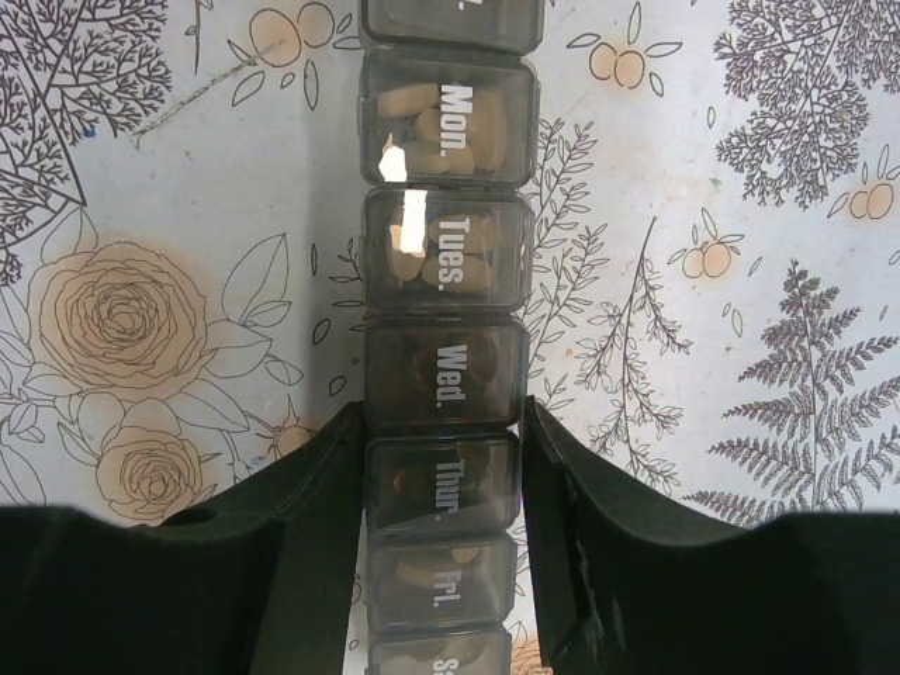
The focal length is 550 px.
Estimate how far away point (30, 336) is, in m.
0.132
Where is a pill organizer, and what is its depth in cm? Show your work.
Position in the image: (447, 116)
Opposite edges: (358, 114), (535, 121)
Span in pixels = √((535 − 358)² + (121 − 114)²) = 177 px
Actual span ≈ 3.9 cm
Depth = focal length × actual span / span in pixels = 550 × 3.9 / 177 = 12.1 cm
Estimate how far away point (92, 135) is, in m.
0.125
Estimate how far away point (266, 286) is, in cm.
14.0
